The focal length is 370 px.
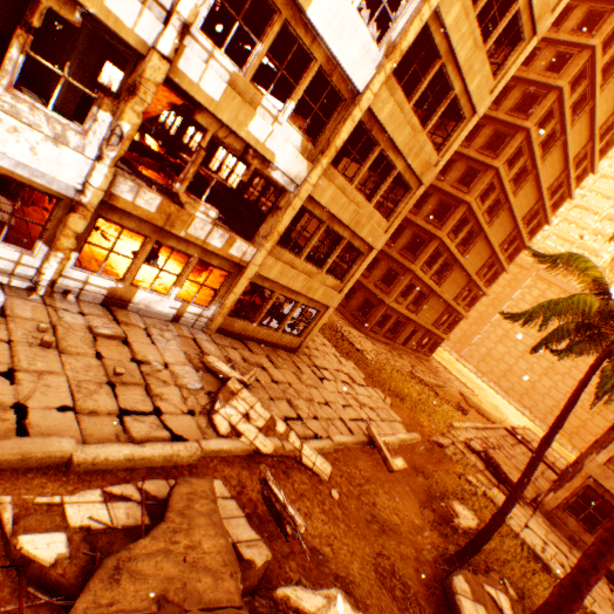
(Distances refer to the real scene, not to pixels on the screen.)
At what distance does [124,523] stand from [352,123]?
1114 cm

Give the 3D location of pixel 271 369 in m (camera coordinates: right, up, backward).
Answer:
(-1.27, -2.30, -13.34)

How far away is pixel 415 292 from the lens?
104 ft

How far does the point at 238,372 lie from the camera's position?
1126 centimetres

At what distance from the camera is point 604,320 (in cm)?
848

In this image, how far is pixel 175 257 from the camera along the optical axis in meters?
16.7

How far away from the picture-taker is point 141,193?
30.1 feet

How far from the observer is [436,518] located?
11.7 metres

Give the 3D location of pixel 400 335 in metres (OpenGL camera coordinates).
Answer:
(8.52, -2.75, -33.99)

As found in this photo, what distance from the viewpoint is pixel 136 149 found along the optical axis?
56.3 ft

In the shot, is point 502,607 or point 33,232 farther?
point 33,232

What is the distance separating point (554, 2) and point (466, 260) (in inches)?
857

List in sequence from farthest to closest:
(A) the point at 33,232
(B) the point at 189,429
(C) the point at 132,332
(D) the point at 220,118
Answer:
(A) the point at 33,232
(C) the point at 132,332
(D) the point at 220,118
(B) the point at 189,429

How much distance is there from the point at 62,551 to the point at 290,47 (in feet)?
46.2

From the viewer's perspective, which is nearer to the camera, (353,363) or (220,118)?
(220,118)

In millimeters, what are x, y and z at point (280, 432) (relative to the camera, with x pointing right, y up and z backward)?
(-703, -3433, -9910)

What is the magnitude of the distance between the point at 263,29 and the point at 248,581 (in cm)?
1503

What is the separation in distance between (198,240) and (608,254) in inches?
2960

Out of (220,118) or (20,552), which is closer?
(20,552)

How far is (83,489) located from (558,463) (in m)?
41.1

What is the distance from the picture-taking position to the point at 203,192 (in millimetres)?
17064

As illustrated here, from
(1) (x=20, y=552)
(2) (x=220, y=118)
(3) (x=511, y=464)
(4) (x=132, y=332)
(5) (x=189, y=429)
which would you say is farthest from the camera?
(3) (x=511, y=464)

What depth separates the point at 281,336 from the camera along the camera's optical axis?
15489mm
